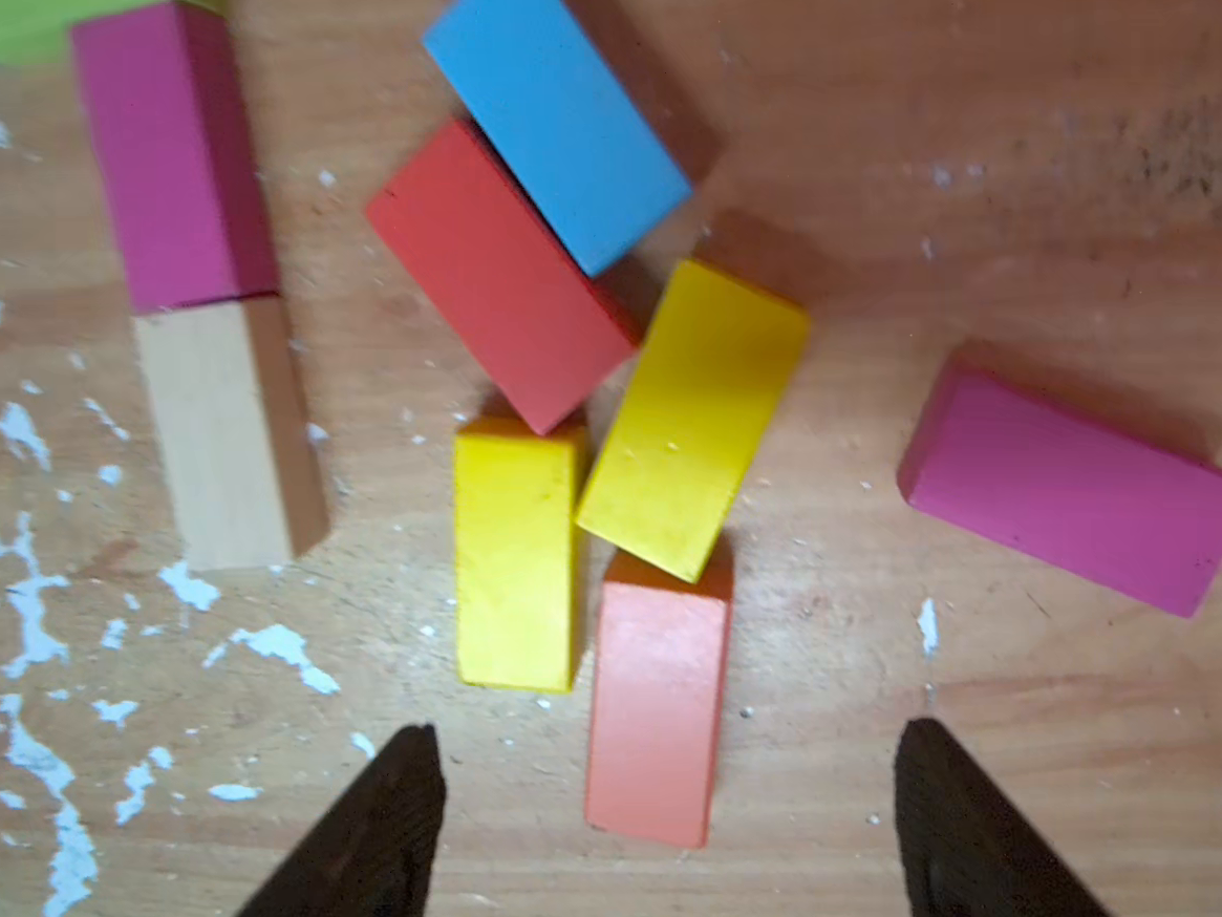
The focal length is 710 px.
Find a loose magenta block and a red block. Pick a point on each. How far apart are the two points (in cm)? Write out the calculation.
Loose magenta block: at (1077, 492), depth ≈ 14.3 cm
Red block: at (497, 274), depth ≈ 15.4 cm
Gap across the image ≈ 12.7 cm
Depth gap = 15.4 − 14.3 = 1.1 cm
Straight-line distance = √(gap across the image² + depth gap²) = √(12.7² + 1.1²) = 12.7 cm
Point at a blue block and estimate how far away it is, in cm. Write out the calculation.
Position in the image: (555, 106)
Edges: (497, 152), (610, 72)
Apparent size = √((610 − 497)² + (152 − 72)²) = 138 px
Real size ≈ 2.9 cm
Depth = focal length × real size / apparent size = 710 × 2.9 / 138 = 14.9 cm
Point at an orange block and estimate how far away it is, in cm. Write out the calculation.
Position in the image: (658, 793)
Edges: (646, 840), (668, 574)
Apparent size = √((668 − 646)² + (840 − 574)²) = 267 px
Real size ≈ 6.4 cm
Depth = focal length × real size / apparent size = 710 × 6.4 / 267 = 17.0 cm
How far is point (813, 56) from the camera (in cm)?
15.1
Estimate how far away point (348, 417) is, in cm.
17.9
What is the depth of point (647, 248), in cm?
16.2
